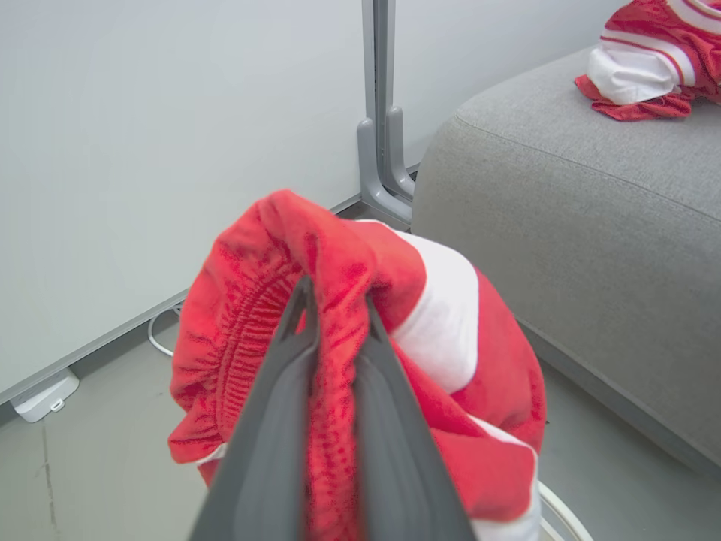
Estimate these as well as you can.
Not the pixel distance, the real one: how far is the surface at (x=471, y=157) from the surface at (x=702, y=47) (mm)? Leave out the unit.
Answer: 234
Which is the closer of the two, the surface at (x=670, y=58) or the surface at (x=38, y=484)?
Answer: surface at (x=670, y=58)
quick q: the surface at (x=711, y=485) under 1000 mm from the cam?
Answer: yes
Let me know the depth of the surface at (x=702, y=47). Answer in mm. Leave out the unit.
Answer: 338
Say which is more distant from the camera: the surface at (x=471, y=157) or the surface at (x=513, y=46).
Answer: surface at (x=513, y=46)
